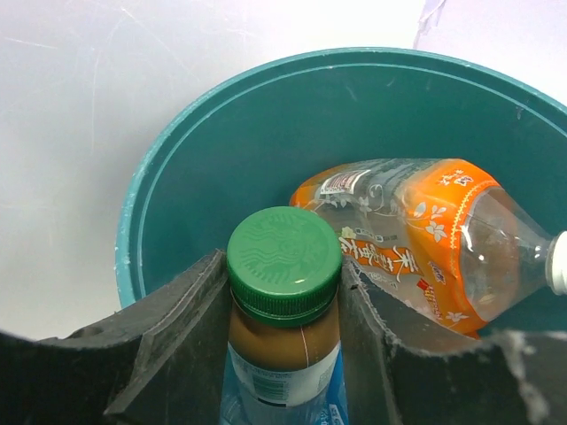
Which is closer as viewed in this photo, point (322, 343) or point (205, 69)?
point (322, 343)

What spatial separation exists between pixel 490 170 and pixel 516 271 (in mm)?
75

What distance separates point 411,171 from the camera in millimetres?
223

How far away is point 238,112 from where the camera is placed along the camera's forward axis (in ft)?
0.79

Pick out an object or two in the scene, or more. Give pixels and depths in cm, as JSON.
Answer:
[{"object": "green-capped bottle", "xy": [284, 305], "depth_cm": 11.2}]

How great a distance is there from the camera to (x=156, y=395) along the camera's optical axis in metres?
0.07

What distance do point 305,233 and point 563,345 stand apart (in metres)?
0.10

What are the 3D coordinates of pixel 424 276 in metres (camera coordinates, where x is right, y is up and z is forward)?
(0.081, -0.037, 0.215)

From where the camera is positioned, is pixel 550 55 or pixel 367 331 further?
pixel 550 55

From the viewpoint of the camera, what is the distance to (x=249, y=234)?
4.93 inches

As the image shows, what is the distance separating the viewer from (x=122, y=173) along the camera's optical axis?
298 mm

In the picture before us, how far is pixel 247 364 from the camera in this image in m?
0.14

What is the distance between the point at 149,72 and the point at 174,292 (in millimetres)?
214

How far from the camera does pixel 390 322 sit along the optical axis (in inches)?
3.14

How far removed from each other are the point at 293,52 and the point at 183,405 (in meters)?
0.35

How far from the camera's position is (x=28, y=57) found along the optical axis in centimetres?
20.9

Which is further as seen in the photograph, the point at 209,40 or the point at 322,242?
the point at 209,40

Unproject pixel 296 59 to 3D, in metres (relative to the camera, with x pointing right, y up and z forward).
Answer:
(0.008, 0.096, 0.242)
